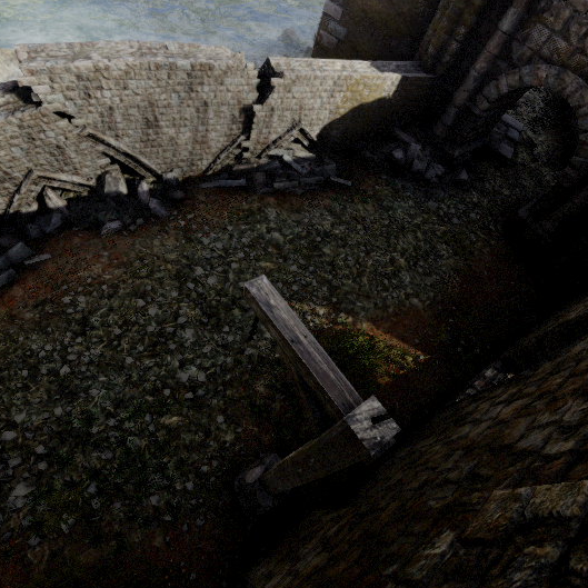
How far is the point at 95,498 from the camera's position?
5.77 metres

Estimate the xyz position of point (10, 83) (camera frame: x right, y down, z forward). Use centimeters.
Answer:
(-529, -395, 694)

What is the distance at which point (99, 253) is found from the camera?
26.4 ft

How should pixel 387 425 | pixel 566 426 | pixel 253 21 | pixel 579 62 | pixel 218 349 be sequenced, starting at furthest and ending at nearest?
pixel 253 21
pixel 579 62
pixel 218 349
pixel 566 426
pixel 387 425

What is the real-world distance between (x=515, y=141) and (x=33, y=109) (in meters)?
15.0

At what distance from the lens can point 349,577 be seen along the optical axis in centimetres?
250

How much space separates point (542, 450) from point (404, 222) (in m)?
8.09

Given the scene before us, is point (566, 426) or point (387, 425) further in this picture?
point (566, 426)

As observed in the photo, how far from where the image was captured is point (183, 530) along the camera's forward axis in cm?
579

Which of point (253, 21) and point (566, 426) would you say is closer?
point (566, 426)

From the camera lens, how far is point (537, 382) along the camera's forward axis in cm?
450

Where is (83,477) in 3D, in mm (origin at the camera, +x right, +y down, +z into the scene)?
(-3354, 2940, 5922)

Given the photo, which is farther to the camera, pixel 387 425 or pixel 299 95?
pixel 299 95

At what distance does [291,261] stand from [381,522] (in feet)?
21.0

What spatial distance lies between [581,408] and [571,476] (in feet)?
3.73

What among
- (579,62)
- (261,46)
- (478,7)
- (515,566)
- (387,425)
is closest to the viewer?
(515,566)

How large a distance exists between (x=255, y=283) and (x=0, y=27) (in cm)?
2194

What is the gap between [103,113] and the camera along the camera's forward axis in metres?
7.48

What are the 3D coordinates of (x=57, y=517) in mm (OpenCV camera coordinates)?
(-3508, 3323, 5518)

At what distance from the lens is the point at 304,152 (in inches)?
396

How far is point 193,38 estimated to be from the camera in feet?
61.1

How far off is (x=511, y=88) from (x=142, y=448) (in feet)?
40.0

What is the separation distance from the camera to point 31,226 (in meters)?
8.09
